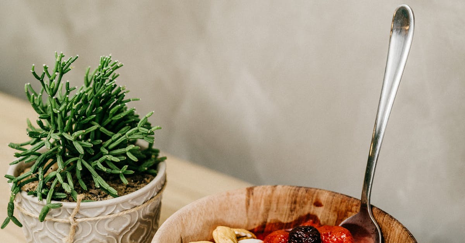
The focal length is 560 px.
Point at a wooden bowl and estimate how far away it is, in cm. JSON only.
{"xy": [269, 213], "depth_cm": 38.8}
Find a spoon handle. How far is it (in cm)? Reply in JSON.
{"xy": [388, 88], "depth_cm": 36.0}
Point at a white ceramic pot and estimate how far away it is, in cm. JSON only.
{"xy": [98, 227], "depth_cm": 35.6}
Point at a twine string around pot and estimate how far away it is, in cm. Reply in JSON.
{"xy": [77, 220], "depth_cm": 34.7}
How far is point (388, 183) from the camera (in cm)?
44.0
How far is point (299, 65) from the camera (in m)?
0.46
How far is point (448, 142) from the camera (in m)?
0.40
